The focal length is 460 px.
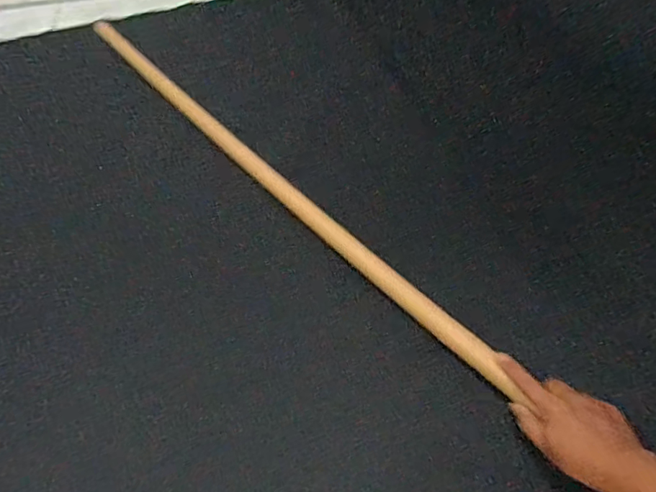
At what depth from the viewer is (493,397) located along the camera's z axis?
57.9 cm

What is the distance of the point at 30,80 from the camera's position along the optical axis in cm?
105.7

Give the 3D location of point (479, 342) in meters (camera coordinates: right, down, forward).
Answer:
(0.192, 0.122, 0.586)

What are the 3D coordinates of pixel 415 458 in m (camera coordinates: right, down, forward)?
(0.111, 0.270, 0.583)

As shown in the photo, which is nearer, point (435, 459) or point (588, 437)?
point (588, 437)

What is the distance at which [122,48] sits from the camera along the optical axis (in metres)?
1.111

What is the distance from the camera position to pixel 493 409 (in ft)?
1.882

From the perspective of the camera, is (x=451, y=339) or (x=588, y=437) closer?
(x=588, y=437)

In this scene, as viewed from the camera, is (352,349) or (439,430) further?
(352,349)

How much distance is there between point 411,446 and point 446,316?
17.3cm

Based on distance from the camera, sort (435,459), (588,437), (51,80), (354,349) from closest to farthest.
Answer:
(588,437) → (435,459) → (354,349) → (51,80)

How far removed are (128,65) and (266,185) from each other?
0.593 meters

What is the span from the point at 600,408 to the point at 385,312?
29.4 cm

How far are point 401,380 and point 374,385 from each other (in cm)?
3.9

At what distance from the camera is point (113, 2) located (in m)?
1.446

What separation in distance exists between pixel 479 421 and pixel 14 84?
1156 mm

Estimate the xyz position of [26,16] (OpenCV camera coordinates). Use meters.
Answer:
(-0.866, -0.660, 1.355)

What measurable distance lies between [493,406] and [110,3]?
1.553m

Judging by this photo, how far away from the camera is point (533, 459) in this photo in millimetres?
535

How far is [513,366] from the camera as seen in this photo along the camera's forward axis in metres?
0.553

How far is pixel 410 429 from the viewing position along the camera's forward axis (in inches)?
23.64

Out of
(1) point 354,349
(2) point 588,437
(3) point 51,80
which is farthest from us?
(3) point 51,80

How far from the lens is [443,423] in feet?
1.937
